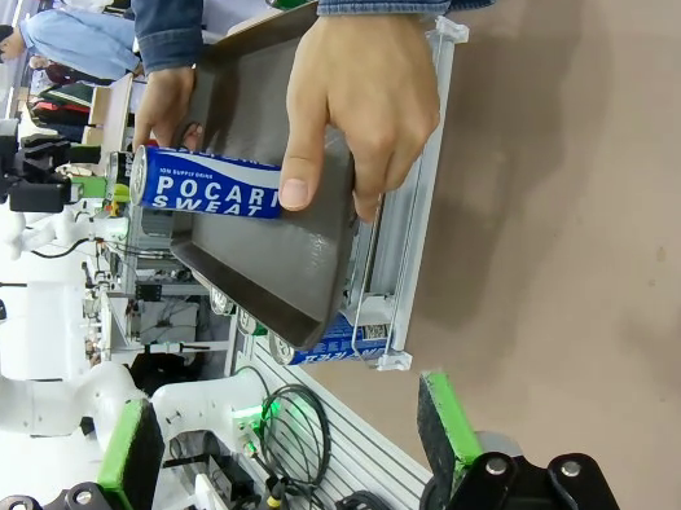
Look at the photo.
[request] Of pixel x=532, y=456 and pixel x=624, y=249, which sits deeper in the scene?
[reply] pixel x=532, y=456
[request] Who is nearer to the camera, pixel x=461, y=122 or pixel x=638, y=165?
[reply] pixel x=638, y=165
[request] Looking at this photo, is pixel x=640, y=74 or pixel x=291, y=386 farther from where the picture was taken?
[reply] pixel x=291, y=386
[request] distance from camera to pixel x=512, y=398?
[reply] approximately 405mm
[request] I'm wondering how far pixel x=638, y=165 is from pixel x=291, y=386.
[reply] approximately 801mm
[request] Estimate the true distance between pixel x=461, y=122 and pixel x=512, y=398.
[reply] approximately 279mm
